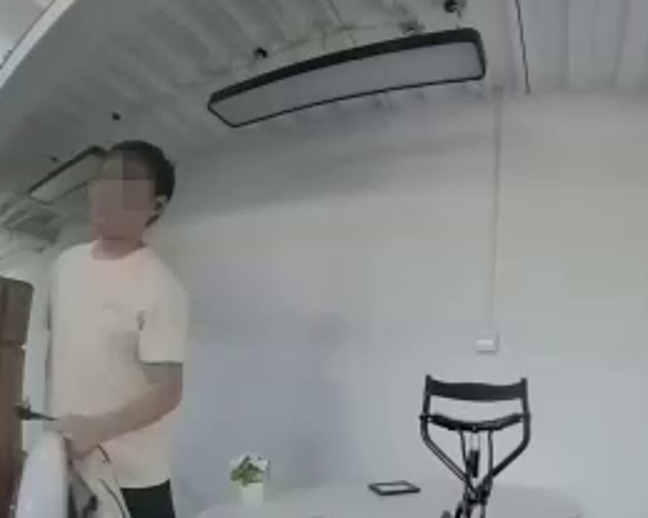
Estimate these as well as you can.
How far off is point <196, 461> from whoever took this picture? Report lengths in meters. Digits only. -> 2.12
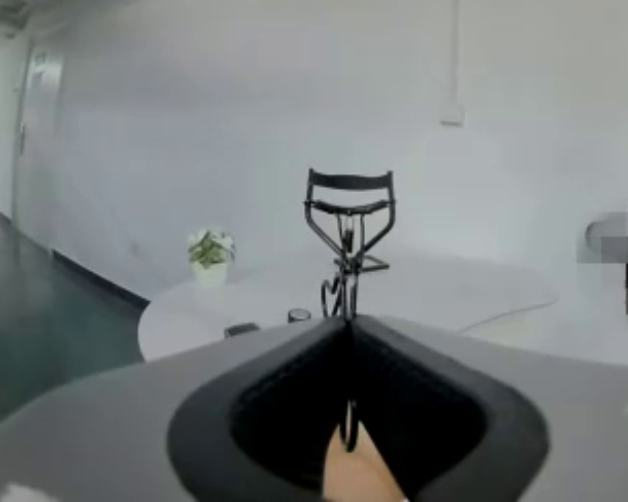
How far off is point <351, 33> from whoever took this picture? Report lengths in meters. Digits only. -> 1.15
